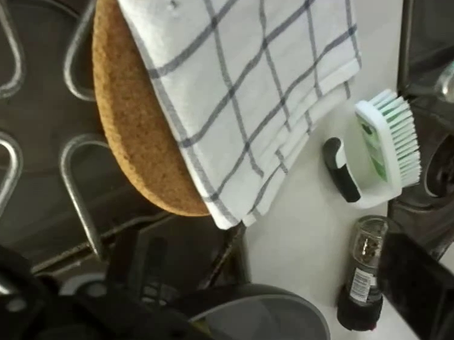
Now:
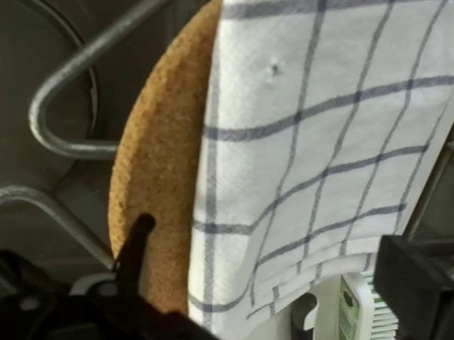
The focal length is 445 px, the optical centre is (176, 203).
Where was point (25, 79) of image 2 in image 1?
[50, 58]
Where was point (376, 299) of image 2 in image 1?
[387, 119]
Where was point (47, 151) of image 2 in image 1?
[87, 103]
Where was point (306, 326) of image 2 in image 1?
[339, 165]
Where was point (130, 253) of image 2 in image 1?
on the gripper
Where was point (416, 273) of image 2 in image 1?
on the gripper
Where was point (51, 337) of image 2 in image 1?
on the gripper
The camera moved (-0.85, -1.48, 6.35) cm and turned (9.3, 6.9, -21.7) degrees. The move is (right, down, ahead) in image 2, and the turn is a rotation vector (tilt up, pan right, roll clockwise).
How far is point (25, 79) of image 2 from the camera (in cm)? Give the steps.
Same point in image 1: (50, 58)
Lens distortion: small
Corrected for the turn = (50, 58) rotated by (-9.3, -6.9, 21.7) degrees = (48, 84)
Disparity in x = 48 - 25 = 23 px
Pixels from centre = 48 - 176 = -128 px
Depth = (focal length × move right - pixels from centre × move ahead) / disparity = (445 × (-0.85) - (-128) × 6.35) / 23 = (-378.25 - (-812.8)) / 23 = 434.55 / 23 = 18.9 cm
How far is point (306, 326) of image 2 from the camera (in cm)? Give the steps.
Same point in image 1: (339, 165)
Lens distortion: small
Corrected for the turn = (339, 165) rotated by (-9.3, -6.9, 21.7) degrees = (272, 287)
Disparity in y = 287 - 326 = -39 px
Pixels from centre = 287 - 203 = 84 px
Depth = (focal length × move down - pixels from centre × move ahead) / disparity = (445 × (-1.48) - 84 × 6.35) / (-39) = (-658.6 - 533.4) / (-39) = -1192 / (-39) = 30.6 cm
